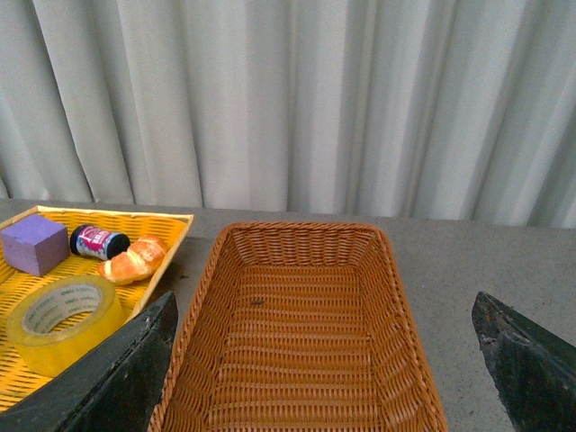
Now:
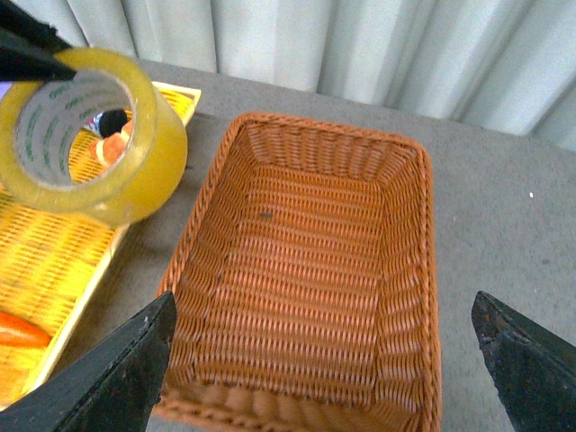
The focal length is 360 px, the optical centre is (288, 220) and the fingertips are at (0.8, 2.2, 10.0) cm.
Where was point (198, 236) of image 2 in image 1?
[200, 317]
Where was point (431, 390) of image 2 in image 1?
[433, 409]
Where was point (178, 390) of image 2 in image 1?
out of view
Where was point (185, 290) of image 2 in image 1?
[191, 365]
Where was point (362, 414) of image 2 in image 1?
out of view
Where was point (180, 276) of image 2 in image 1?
[186, 350]
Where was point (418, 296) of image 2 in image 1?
[402, 337]
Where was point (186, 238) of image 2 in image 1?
[190, 317]
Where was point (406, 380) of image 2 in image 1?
[410, 415]
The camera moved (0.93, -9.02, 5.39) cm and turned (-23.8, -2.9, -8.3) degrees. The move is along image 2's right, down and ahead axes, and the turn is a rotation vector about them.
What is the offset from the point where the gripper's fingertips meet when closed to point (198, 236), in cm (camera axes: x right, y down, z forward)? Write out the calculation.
In image 1: (200, 317)
Lens distortion: small
With the camera's turn undone = (200, 317) rotated by (23.8, 2.9, 8.3) degrees = (219, 153)
Shift in y = 153 - 236 = -83 px
Pixels from centre = 153 - 220 = -67 px
Depth = (focal length * move down - pixels from centre * move ahead) / shift = (360 * (-9.02) - (-67) * 5.39) / (-83) = (-3247.2 - (-361.13)) / (-83) = -2886.07 / (-83) = 34.8 cm
Right of the camera = (x - centre x) * depth / focal length = (198 - 288) * 34.8 / 360 = -8.7 cm
Down from the camera = (y - centre y) * depth / focal length = (236 - 220) * 34.8 / 360 = 1.5 cm
From the fingertips = (right, down, depth) - fingertips = (-8.7, 1.5, 34.8) - (0.8, 2.2, 10.0) = (-9.5, -0.7, 24.8) cm
Between the fingers? no
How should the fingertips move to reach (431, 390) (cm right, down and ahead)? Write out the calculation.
In image 1: (433, 409)
Lens distortion: small
With the camera's turn undone = (433, 409) rotated by (23.8, 2.9, 8.3) degrees = (419, 264)
Shift in y = 264 - 390 = -126 px
Pixels from centre = 264 - 220 = 44 px
Depth = (focal length * move down - pixels from centre * move ahead) / shift = (360 * (-9.02) - 44 * 5.39) / (-126) = (-3247.2 - 237.16) / (-126) = -3484.36 / (-126) = 27.7 cm
Right of the camera: about 11.1 cm
Down from the camera: about 13.2 cm
From the fingertips = (right, down, depth) - fingertips = (11.1, 13.2, 27.7) - (0.8, 2.2, 10.0) = (10.3, 11.0, 17.7) cm
Between the fingers? no
